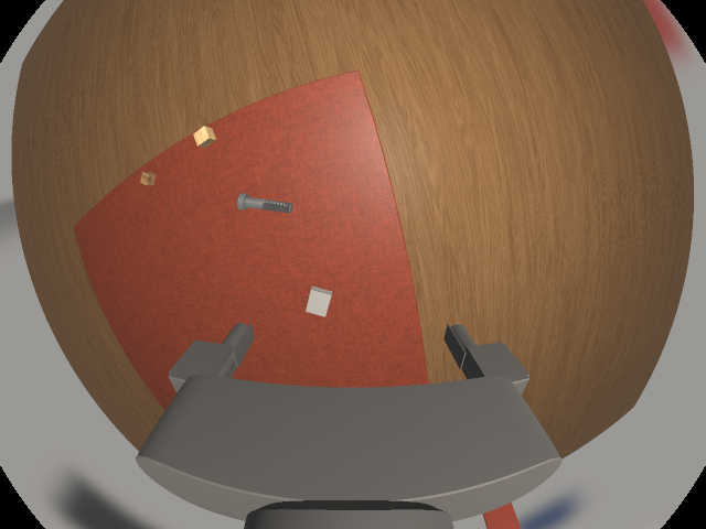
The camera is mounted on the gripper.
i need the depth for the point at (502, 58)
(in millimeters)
875 millimeters

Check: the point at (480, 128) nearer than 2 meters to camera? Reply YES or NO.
YES

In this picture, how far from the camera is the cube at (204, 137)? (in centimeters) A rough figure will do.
30 centimeters

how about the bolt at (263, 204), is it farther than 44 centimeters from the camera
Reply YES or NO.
NO

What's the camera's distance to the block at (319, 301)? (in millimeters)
388 millimeters

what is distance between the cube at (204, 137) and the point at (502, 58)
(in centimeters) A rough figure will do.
150 centimeters

